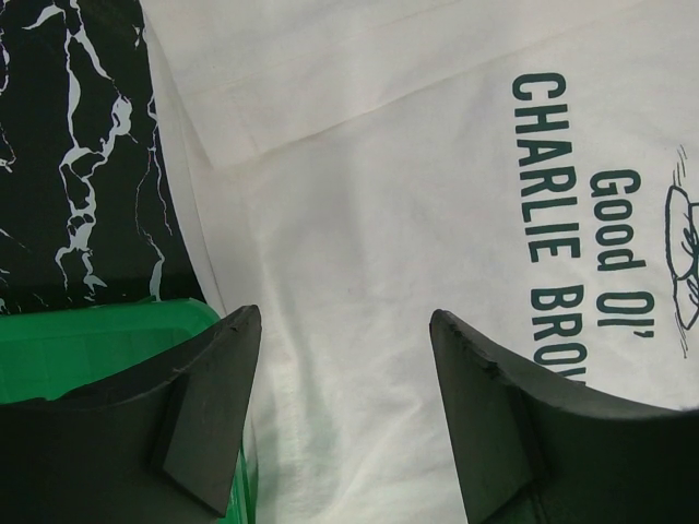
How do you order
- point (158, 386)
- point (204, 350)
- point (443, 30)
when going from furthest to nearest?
1. point (443, 30)
2. point (204, 350)
3. point (158, 386)

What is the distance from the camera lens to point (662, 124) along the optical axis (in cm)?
23.1

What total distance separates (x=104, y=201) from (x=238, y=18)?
0.125m

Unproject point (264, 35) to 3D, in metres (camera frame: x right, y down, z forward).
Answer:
(-0.046, -0.124, 0.227)

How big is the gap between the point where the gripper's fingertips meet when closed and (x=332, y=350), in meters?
0.103

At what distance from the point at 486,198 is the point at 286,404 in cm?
16.4

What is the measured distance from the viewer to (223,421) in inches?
4.28

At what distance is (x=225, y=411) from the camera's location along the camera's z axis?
111mm

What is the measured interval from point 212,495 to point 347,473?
0.168m

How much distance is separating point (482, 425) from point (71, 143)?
253 mm

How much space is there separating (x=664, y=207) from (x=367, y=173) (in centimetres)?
16.8

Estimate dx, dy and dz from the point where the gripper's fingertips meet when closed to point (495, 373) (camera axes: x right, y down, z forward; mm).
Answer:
(33, 4, -58)

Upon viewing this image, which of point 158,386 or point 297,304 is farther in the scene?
point 297,304

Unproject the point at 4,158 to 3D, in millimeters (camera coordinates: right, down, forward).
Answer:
(-193, -60, 235)

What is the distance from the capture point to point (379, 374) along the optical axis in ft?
0.813

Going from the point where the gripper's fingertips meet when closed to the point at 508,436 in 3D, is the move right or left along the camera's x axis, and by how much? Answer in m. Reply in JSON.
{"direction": "right", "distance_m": 0.032}

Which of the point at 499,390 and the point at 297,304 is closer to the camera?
the point at 499,390

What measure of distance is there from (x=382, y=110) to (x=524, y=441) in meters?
0.197

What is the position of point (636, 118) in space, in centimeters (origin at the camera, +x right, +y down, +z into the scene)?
(15.6, -8.1, 23.1)

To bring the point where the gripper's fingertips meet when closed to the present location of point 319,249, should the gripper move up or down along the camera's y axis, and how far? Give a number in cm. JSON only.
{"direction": "up", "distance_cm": 2.9}

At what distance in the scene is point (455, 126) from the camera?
23.2cm

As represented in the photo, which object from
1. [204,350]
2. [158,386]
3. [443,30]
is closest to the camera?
[158,386]

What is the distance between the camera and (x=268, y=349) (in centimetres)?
24.6

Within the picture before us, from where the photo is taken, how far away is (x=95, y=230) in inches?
9.44

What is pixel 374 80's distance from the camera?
230 mm

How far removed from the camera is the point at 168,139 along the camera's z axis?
0.234 m
